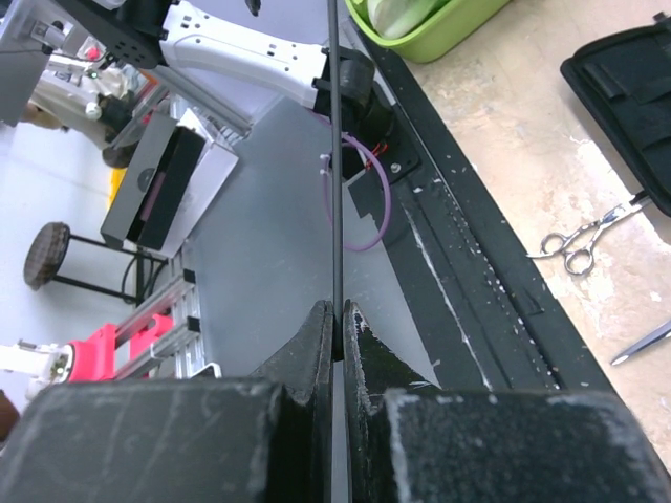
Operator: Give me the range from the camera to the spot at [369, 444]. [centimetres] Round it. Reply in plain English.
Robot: Looking through the camera, the spot at [369, 444] is about 5 cm away.
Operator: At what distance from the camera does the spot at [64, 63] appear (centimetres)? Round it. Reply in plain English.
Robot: From the lens, the spot at [64, 63] is about 129 cm away.
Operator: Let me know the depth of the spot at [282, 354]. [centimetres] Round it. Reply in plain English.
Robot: Relative to the camera, the spot at [282, 354] sits at a depth of 9 cm.
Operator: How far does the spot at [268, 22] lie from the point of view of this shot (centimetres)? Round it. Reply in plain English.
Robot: Along the camera's viewing axis, the spot at [268, 22] is 74 cm out.
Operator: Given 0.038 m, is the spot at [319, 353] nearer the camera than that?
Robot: nope
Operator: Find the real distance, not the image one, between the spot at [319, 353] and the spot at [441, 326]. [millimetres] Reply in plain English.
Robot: The spot at [319, 353] and the spot at [441, 326] are 404 mm apart.
